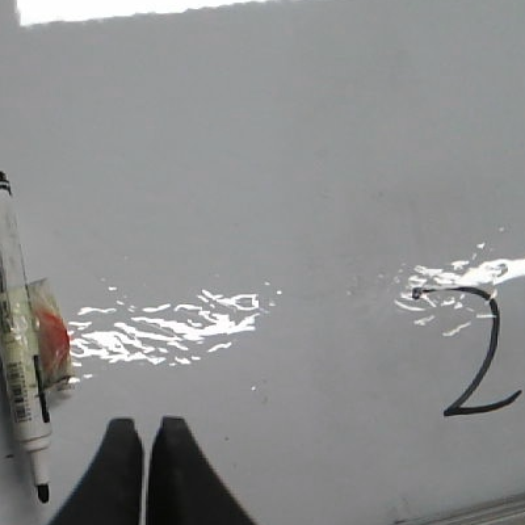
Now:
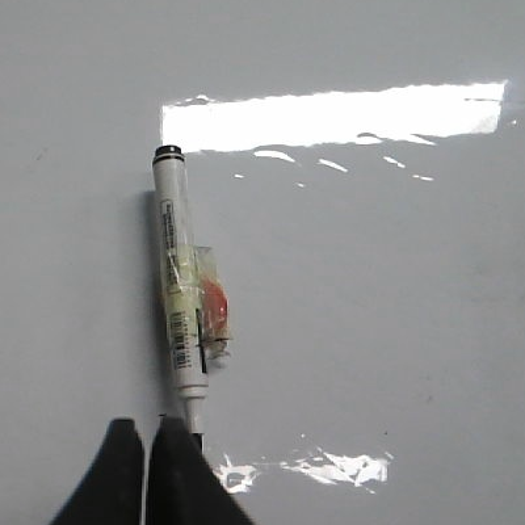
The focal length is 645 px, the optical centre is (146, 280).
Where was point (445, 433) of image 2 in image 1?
[280, 431]
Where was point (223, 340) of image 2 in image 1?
[66, 378]
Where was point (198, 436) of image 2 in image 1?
[45, 486]
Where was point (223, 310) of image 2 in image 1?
[64, 344]
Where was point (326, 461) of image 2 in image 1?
hidden
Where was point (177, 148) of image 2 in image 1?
[0, 174]
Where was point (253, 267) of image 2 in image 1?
[94, 287]
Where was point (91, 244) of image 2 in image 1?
out of view
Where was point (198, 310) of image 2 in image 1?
[36, 356]
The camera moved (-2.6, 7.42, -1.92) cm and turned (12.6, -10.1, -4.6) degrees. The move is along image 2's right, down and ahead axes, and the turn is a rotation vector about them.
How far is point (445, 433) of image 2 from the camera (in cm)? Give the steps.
Same point in image 1: (280, 431)
Lens distortion: small
With the camera's turn undone = (280, 431) rotated by (-12.6, 10.1, 4.6) degrees = (401, 623)
Disparity in y = 623 − 433 = 190 px
Pixels from centre = 623 − 280 = 343 px
Depth = (focal length × move down − pixels from centre × move ahead) / disparity = (645 × 7.42 − 343 × (-1.92)) / 190 = (4785.9 − (-658.56)) / 190 = 5444.46 / 190 = 28.7 cm
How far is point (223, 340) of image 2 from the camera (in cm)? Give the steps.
Same point in image 1: (66, 378)
Lens distortion: small
With the camera's turn undone = (66, 378) rotated by (-12.6, 10.1, 4.6) degrees = (165, 527)
Disparity in y = 527 − 340 = 187 px
Pixels from centre = 527 − 280 = 247 px
Depth = (focal length × move down − pixels from centre × move ahead) / disparity = (645 × 7.42 − 247 × (-1.92)) / 187 = (4785.9 − (-474.24)) / 187 = 5260.14 / 187 = 28.1 cm
